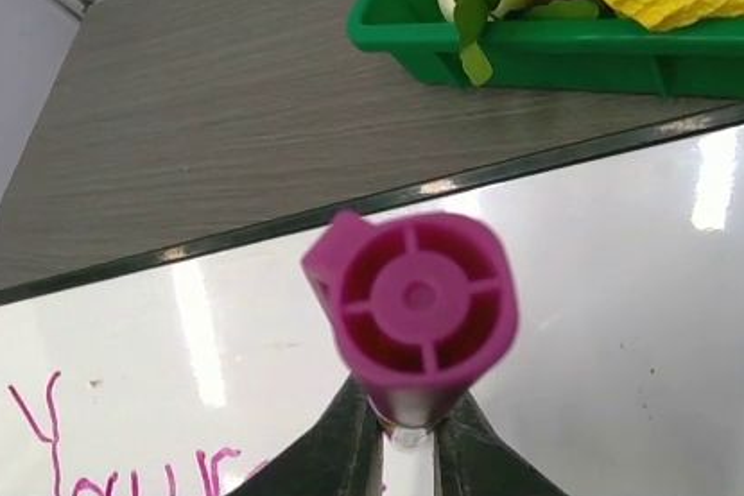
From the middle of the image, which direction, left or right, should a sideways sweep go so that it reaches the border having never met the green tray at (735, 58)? Left
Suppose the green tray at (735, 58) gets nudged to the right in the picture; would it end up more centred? No
